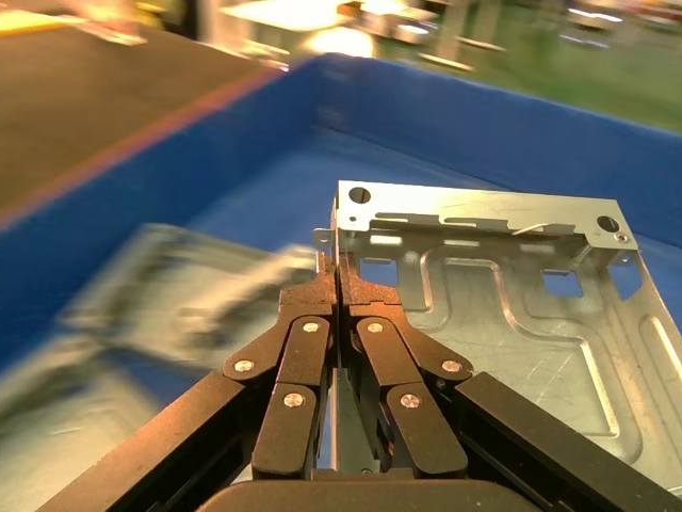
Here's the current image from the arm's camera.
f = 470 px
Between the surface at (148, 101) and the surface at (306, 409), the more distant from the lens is the surface at (148, 101).
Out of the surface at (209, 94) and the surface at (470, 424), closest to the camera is the surface at (470, 424).
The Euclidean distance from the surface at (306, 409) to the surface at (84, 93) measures 33 inches.
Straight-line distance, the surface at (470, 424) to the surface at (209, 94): 31 inches.
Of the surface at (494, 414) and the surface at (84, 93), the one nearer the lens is the surface at (494, 414).
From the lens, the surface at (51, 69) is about 32 inches away.
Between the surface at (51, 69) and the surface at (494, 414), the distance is 39 inches.
